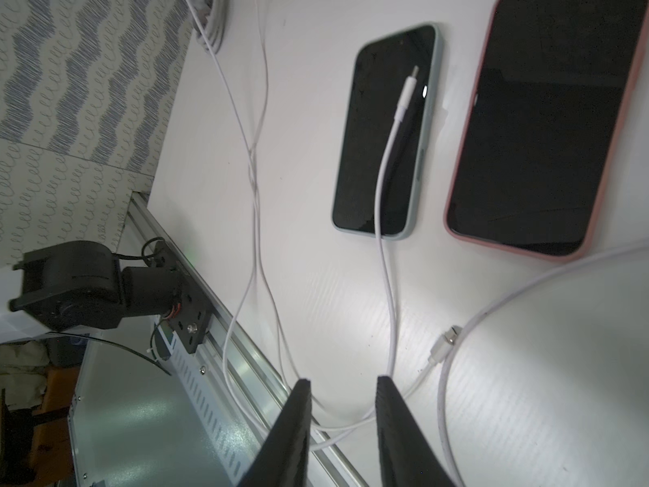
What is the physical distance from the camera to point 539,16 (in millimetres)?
148

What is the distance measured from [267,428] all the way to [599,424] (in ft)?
0.85

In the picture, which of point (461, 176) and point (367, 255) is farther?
point (367, 255)

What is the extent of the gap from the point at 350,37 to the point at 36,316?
1.354 feet

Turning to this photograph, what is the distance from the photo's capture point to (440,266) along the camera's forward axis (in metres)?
0.18

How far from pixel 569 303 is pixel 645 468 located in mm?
70

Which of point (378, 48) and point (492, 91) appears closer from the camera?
point (492, 91)

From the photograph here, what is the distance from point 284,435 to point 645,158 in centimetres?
19.4

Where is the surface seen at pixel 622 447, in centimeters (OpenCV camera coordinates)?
(14.0, 8.9, 12.1)

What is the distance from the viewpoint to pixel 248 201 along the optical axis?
33.3cm

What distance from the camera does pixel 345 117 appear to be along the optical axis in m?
0.24

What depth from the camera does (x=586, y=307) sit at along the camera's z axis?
0.434 feet

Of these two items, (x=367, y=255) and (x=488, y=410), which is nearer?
(x=488, y=410)

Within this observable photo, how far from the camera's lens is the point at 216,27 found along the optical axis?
0.40 m

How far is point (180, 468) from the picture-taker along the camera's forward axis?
370 millimetres

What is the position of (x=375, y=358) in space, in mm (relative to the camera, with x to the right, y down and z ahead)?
(40, 82, 208)

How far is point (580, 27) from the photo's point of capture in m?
0.14

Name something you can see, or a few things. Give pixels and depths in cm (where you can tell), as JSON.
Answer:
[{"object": "green-edged phone", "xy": [359, 138], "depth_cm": 22.4}, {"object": "charging cable", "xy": [389, 296]}]
